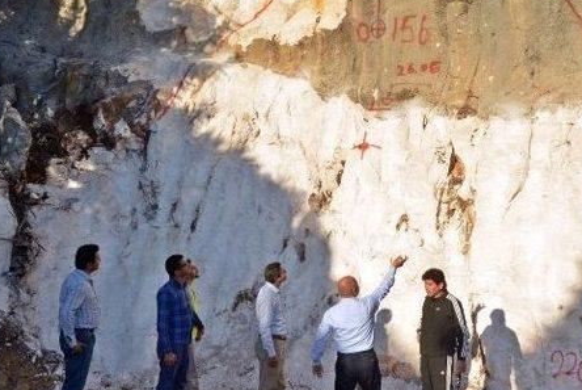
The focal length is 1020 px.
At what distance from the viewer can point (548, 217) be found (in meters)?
10.1

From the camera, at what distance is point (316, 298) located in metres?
11.2

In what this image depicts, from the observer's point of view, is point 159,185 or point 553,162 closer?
point 553,162

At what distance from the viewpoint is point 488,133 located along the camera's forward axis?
35.6ft

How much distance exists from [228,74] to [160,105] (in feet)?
3.15

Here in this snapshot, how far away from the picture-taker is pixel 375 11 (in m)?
12.3

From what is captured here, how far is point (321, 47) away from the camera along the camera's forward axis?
12.7 meters

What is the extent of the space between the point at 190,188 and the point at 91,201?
1.24m

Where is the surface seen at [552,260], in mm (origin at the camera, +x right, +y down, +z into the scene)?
(2558, 642, 9888)

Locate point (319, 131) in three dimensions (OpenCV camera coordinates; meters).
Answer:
(0.33, -0.75, 12.10)

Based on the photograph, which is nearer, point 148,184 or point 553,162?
point 553,162

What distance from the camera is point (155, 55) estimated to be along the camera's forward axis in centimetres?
1375

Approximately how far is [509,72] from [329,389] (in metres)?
3.89

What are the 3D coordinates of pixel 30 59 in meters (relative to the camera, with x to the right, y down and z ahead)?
(-3.58, -1.86, 14.22)

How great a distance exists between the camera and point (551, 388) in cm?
944

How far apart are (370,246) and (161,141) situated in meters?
3.31

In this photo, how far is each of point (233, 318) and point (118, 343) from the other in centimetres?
130

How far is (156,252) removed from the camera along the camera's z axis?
39.9ft

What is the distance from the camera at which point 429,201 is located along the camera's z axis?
10.9 meters

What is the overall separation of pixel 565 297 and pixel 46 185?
21.2 feet
